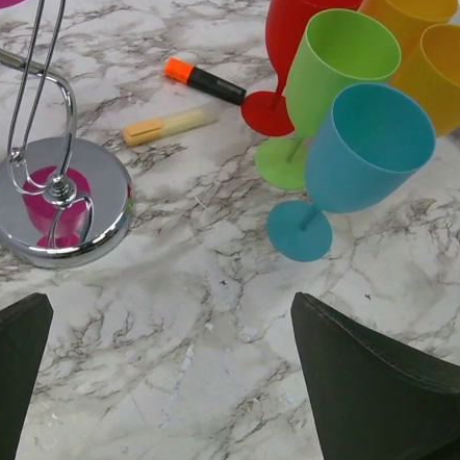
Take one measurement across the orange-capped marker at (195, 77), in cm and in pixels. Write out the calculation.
Real span ≈ 10.4 cm
Edges: (167, 65), (243, 97)
Span in the image = √((243 − 167)² + (97 − 65)²) = 82 px
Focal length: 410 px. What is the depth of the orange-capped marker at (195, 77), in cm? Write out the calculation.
Depth = focal length × real span ÷ span in the image = 410 × 10.4 ÷ 82 = 52.0 cm
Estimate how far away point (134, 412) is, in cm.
34.6
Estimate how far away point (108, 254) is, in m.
0.404
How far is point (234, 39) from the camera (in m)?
0.569
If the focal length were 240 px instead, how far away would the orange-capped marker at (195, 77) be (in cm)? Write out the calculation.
Depth = focal length × real span ÷ span in the image = 240 × 10.4 ÷ 82 = 30.4 cm
